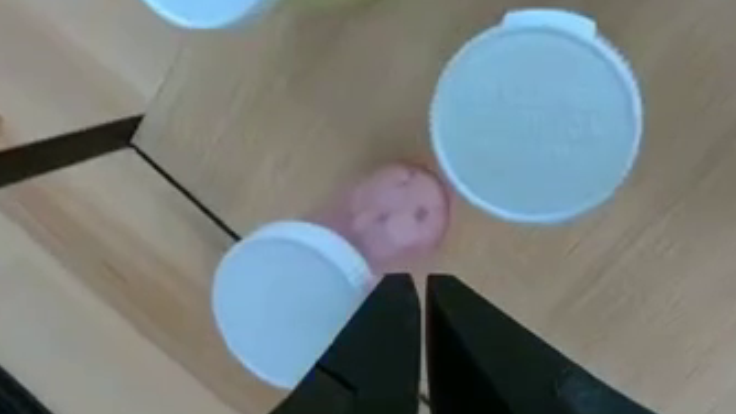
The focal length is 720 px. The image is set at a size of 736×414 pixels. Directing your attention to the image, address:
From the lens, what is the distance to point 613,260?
154 millimetres

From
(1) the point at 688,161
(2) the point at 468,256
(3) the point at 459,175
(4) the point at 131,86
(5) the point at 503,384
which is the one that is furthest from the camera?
(4) the point at 131,86

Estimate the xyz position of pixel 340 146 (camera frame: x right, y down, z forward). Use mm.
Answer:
(-7, -14, 168)

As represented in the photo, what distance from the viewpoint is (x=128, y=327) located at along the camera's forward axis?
26.4 cm

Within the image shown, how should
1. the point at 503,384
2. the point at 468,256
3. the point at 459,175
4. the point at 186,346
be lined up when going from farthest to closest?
the point at 186,346
the point at 468,256
the point at 459,175
the point at 503,384

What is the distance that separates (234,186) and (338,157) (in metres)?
0.029

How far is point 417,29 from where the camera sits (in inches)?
6.08

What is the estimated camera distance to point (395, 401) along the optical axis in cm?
6.8

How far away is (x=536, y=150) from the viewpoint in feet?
0.301

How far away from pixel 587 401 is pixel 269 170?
0.120 m

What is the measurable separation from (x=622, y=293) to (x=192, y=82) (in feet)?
0.367

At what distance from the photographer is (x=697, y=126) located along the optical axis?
142mm

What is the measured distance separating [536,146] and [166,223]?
180 millimetres

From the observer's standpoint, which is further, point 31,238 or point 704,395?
point 31,238

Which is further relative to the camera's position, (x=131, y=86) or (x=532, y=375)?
(x=131, y=86)

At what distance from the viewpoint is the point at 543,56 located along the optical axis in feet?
0.293

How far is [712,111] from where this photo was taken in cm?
14.0

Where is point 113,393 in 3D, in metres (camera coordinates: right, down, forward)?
(-0.098, 0.071, 0.276)

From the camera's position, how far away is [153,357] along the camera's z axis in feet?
0.866

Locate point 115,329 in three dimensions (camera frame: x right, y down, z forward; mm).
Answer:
(-94, 45, 267)

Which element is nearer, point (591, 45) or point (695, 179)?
point (591, 45)
